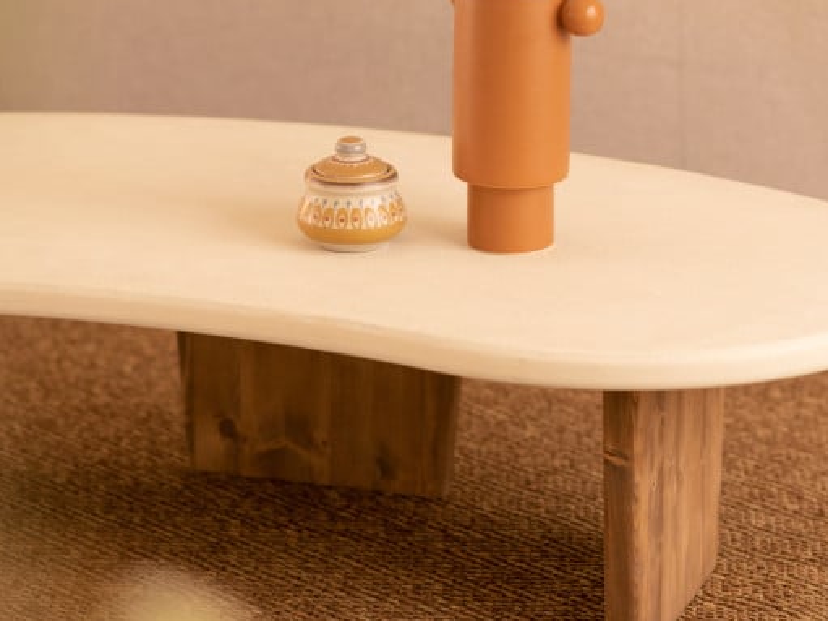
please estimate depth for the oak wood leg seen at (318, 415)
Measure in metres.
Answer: The camera is 2.60 m from the oak wood leg seen at (318, 415).
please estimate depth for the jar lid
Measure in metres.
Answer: The camera is 2.25 m from the jar lid.
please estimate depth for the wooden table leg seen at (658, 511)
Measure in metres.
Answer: The camera is 2.29 m from the wooden table leg seen at (658, 511).
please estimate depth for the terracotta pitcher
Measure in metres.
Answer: The camera is 2.22 m from the terracotta pitcher.
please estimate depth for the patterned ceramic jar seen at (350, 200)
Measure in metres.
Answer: The camera is 2.22 m from the patterned ceramic jar seen at (350, 200).
